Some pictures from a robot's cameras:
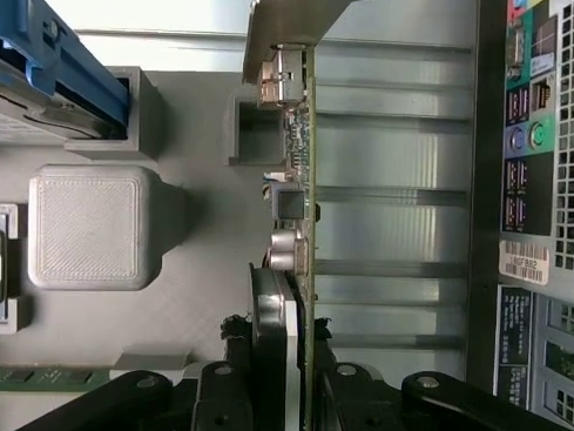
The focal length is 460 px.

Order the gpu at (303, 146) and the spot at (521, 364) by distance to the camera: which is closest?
The gpu at (303, 146).
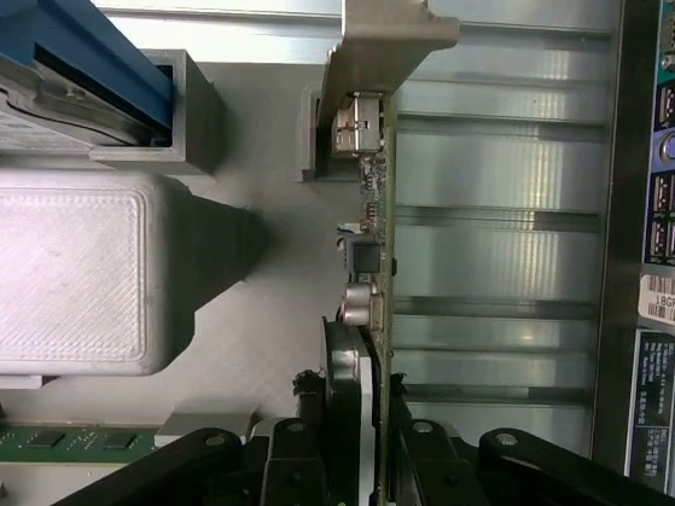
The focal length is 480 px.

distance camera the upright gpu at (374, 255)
Approximately 13.5 cm.
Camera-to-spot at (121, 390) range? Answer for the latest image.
Approximately 20.3 cm.
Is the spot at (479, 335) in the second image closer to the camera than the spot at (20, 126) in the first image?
Nope.
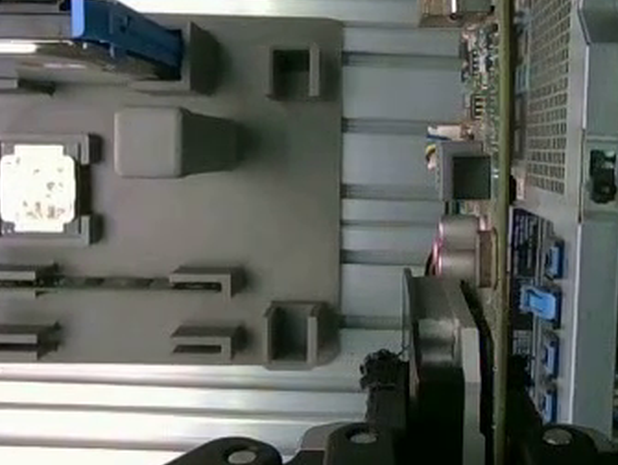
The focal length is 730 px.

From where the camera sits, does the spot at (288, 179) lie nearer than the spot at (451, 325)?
Nope.
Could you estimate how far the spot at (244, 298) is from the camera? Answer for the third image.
Approximately 45.1 cm.
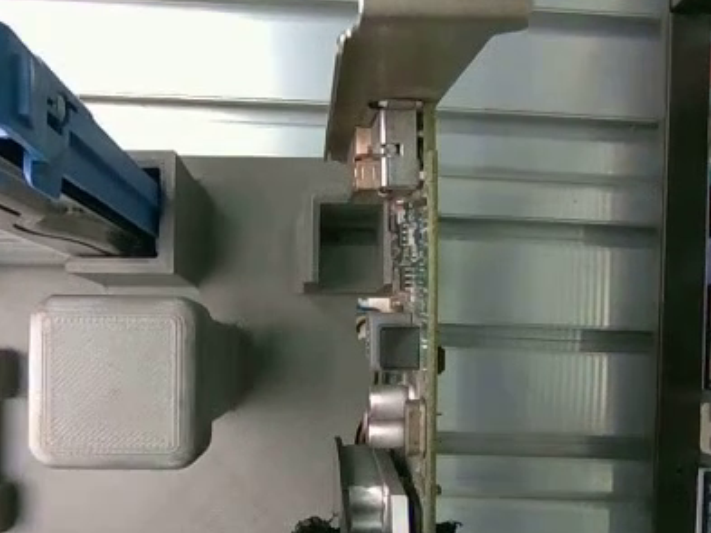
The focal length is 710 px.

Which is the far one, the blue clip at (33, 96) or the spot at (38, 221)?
The spot at (38, 221).
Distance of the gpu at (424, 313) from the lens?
Approximately 13.3 cm.
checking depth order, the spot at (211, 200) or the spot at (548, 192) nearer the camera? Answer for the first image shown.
The spot at (548, 192).
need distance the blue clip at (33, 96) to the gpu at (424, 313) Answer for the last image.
Approximately 7.8 cm.
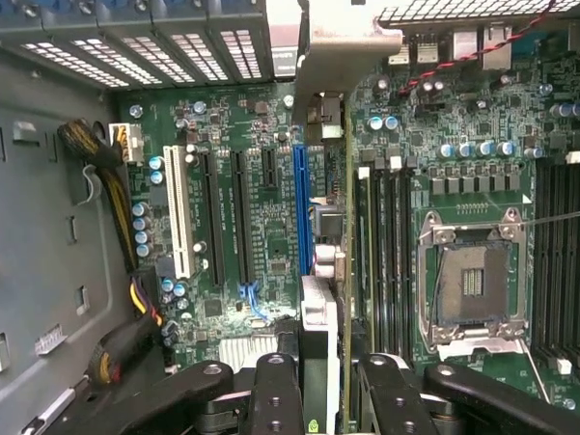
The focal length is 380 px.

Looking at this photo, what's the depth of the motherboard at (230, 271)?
Approximately 26.2 cm.
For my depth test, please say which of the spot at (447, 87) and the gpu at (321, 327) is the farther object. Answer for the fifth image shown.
The spot at (447, 87).
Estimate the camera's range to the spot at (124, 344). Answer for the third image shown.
Approximately 46.1 cm.
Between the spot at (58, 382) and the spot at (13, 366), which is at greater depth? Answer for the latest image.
The spot at (58, 382).
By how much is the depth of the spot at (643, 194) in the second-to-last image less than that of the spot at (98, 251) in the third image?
18.3 cm.
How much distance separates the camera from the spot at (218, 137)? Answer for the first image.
Approximately 24.2 cm.
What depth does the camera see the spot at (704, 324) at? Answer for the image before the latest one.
Approximately 25.1 cm.
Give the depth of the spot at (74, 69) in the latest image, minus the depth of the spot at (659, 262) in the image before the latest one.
-6.7 cm.
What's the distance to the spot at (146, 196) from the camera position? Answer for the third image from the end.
Approximately 44.9 cm.
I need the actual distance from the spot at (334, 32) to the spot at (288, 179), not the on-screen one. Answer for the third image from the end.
Approximately 9.2 cm.
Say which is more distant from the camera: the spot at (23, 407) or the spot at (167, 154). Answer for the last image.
The spot at (167, 154).
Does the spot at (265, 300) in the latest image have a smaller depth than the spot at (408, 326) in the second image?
Nope.
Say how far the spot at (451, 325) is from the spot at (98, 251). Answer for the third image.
Approximately 35.4 cm.
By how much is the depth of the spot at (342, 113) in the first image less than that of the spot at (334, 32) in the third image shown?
17.1 cm.
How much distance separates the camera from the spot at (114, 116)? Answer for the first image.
Approximately 18.2 cm.
